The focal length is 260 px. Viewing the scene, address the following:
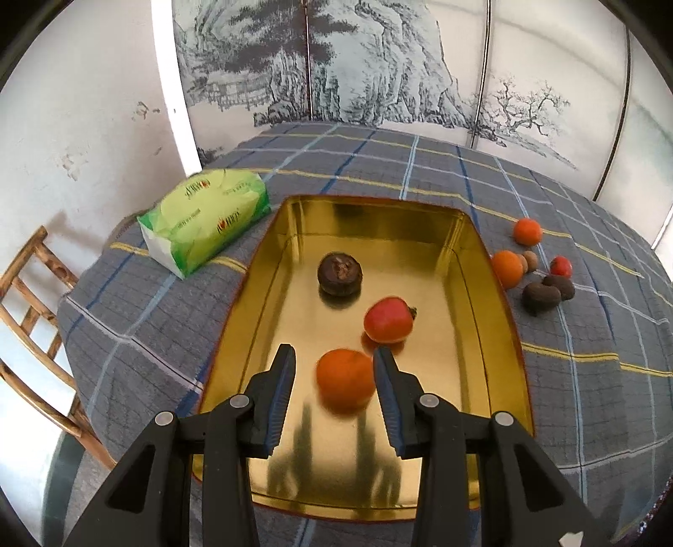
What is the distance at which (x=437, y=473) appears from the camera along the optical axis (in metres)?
0.046

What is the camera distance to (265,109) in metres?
0.671

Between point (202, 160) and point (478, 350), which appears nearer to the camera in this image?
point (478, 350)

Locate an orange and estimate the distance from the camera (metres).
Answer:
(345, 385), 0.139 metres

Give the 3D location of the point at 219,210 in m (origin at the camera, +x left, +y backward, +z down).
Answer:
(0.113, -0.230, -0.074)

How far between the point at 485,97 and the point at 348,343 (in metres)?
0.764

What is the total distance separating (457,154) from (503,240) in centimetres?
31.6

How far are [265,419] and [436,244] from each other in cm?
23.8

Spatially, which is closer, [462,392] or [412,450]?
[412,450]

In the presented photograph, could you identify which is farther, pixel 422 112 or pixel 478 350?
pixel 422 112

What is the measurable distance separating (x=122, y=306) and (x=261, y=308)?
0.166m

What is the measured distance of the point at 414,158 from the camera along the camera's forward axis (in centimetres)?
42.8

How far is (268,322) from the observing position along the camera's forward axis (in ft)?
0.641

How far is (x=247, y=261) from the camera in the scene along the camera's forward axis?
0.230 metres

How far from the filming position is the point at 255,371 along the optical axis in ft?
0.548

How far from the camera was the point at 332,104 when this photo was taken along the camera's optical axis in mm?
629

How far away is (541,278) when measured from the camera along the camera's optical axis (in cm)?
22.8

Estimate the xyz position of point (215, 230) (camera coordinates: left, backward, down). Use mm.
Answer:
(113, -225, -52)
